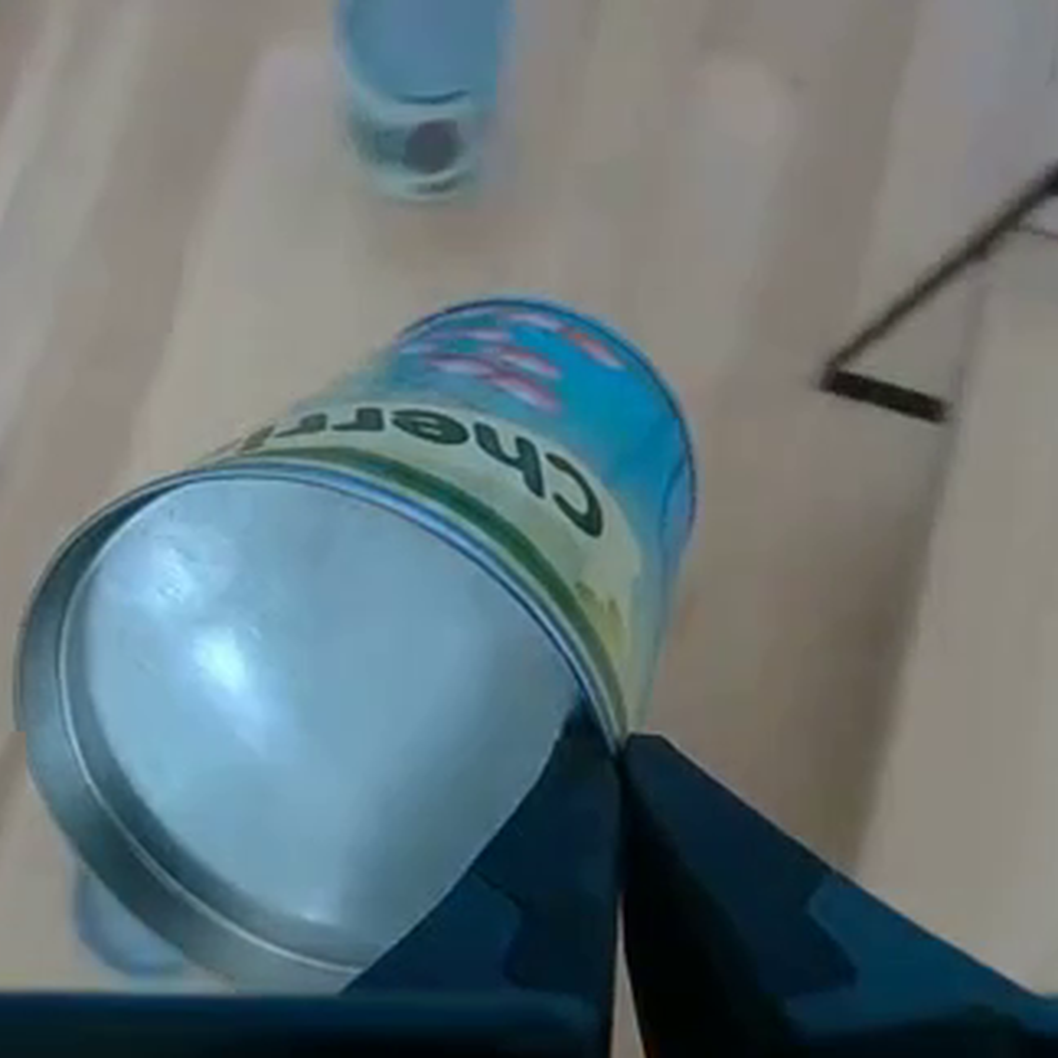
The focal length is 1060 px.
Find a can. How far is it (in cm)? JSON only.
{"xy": [419, 47], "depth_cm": 38.9}
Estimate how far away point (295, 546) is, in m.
0.12
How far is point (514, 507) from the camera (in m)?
0.11
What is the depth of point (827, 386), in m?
0.47
